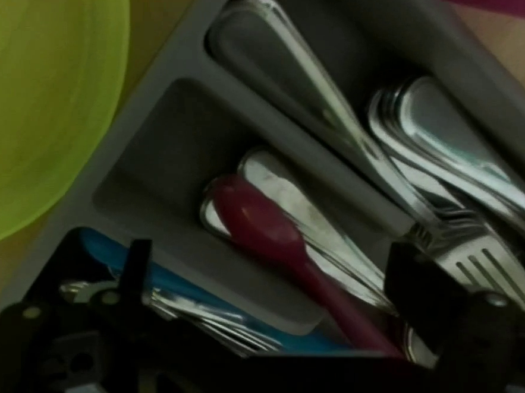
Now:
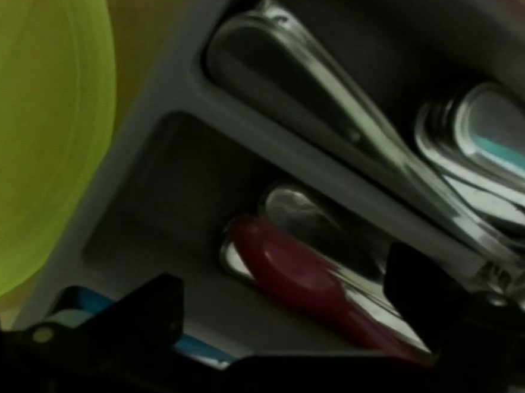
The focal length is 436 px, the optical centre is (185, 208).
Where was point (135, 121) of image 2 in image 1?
[150, 83]
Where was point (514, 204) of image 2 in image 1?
[438, 179]
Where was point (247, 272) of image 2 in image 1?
[222, 227]
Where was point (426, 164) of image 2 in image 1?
[375, 142]
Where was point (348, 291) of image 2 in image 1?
[307, 246]
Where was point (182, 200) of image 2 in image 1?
[170, 162]
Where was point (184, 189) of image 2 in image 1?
[173, 152]
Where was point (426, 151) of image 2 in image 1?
[376, 130]
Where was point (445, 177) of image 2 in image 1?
[389, 153]
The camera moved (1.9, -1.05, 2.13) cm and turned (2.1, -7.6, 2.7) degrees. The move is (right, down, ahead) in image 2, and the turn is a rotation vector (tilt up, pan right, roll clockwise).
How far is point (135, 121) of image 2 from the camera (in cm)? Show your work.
In image 1: (150, 83)
Lens distortion: small
Without the rotation = (150, 83) rotated by (-2.1, 7.6, -2.7) degrees = (203, 101)
Disparity in x = 203 − 135 = 68 px
Pixels from centre = 203 − 185 = 18 px
Depth = (focal length × move right − pixels from centre × move ahead) ÷ disparity = (436 × 1.9 − 18 × 2.13) ÷ 68 = (828.4 − 38.34) ÷ 68 = 790.06 ÷ 68 = 11.6 cm
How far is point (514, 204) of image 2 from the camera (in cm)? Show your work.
In image 1: (438, 179)
Lens distortion: small
Without the rotation = (438, 179) rotated by (-2.1, 7.6, -2.7) degrees = (520, 179)
Disparity in y = 179 − 204 = -25 px
Pixels from centre = 179 − 208 = -29 px
Depth = (focal length × move down − pixels from centre × move ahead) ÷ disparity = (436 × (-1.05) − (-29) × 2.13) ÷ (-25) = (-457.8 − (-61.77)) ÷ (-25) = -396.03 ÷ (-25) = 15.8 cm
